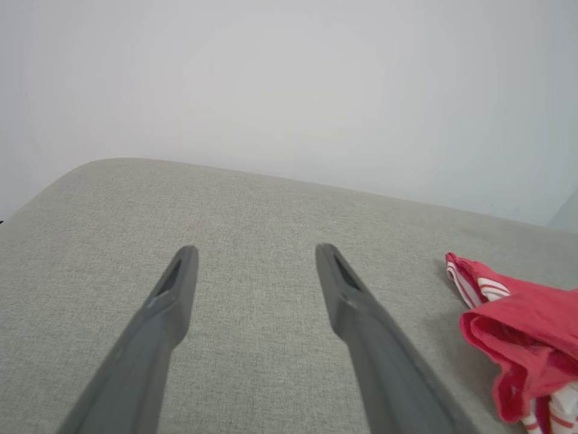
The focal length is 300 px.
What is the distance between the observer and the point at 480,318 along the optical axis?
0.227m

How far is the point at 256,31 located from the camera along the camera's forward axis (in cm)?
47.8

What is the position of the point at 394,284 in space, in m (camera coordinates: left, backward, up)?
(-0.101, -0.295, -0.065)

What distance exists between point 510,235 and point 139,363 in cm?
50.1

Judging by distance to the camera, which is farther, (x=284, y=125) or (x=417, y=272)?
(x=284, y=125)

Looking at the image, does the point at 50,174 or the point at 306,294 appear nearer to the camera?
the point at 306,294

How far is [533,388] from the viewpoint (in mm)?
208

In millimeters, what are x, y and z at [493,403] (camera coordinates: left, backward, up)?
(-148, -223, -136)

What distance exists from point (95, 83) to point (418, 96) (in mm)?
608

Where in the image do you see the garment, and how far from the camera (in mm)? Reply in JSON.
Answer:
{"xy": [549, 337], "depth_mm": 206}

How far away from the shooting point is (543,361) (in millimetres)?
198

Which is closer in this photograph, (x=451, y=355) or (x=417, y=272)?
(x=451, y=355)

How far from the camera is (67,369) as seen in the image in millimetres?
176

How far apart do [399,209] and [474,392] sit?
0.830 ft

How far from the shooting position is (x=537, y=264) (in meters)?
0.376

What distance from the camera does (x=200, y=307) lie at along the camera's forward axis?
0.232 m

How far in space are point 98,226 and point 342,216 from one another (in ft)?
0.939

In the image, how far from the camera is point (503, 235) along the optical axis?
0.429m
